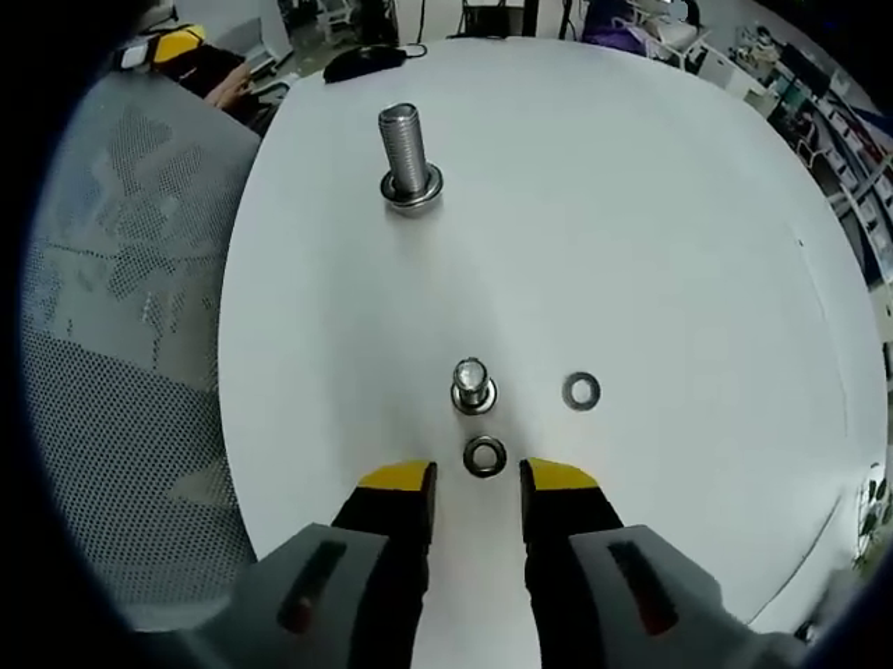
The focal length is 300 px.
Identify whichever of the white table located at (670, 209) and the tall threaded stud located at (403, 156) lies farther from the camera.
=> Between the white table located at (670, 209) and the tall threaded stud located at (403, 156), the object deeper in the scene is the white table.
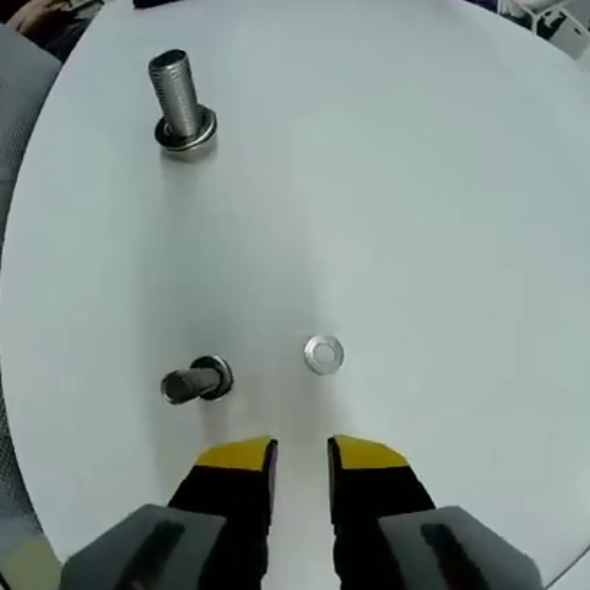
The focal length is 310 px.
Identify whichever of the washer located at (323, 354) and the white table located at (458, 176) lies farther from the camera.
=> Between the washer located at (323, 354) and the white table located at (458, 176), the object deeper in the scene is the white table.
